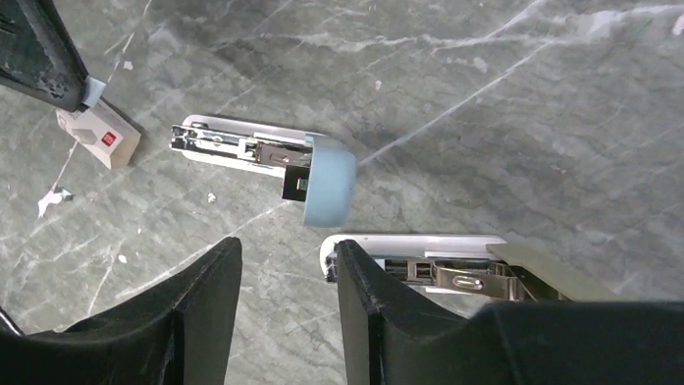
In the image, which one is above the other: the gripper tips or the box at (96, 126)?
The box at (96, 126).
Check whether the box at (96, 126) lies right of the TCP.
No.
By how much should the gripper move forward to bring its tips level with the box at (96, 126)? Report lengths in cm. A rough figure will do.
14 cm.
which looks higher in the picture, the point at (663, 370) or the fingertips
The fingertips.
